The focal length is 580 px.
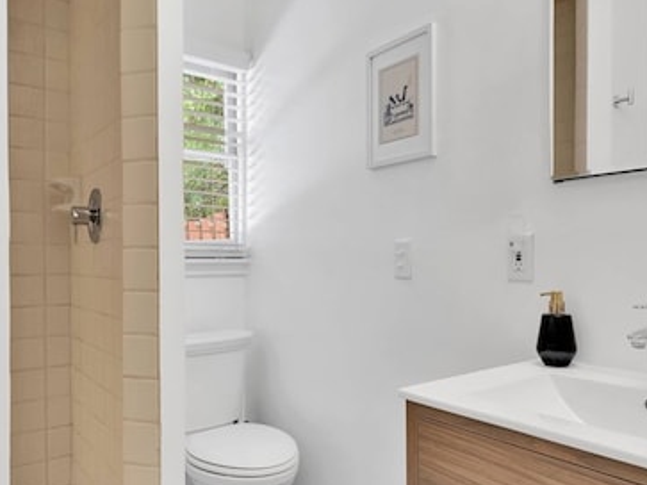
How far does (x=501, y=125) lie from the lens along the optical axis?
4.95 feet

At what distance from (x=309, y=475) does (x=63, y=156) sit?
1433 millimetres

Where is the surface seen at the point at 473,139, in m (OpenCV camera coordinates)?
(0.42, -0.28, 1.59)

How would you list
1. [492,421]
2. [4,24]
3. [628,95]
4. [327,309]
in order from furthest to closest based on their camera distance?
[327,309], [628,95], [492,421], [4,24]

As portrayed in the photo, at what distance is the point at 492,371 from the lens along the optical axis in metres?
1.28

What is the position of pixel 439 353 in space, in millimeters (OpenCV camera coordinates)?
(343, 329, 1674)

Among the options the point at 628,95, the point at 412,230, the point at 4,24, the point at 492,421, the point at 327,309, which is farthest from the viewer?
the point at 327,309

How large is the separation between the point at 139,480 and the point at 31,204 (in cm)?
106

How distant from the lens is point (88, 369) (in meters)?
1.68

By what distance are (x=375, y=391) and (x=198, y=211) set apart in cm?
117

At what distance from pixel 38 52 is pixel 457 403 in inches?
67.5

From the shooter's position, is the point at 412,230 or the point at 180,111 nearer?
the point at 180,111

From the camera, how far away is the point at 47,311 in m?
1.91

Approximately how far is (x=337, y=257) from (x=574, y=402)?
42.5 inches

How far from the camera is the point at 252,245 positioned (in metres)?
2.62

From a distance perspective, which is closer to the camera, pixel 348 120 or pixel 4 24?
pixel 4 24

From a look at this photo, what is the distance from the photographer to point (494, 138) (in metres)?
1.53

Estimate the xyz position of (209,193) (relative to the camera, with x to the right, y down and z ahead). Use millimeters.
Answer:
(-496, -211, 2627)

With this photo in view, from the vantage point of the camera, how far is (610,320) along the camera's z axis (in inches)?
49.0

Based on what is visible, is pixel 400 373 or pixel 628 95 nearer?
pixel 628 95

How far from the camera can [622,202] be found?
4.05ft

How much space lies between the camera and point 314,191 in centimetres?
223

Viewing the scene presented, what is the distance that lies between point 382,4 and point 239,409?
1.59 m
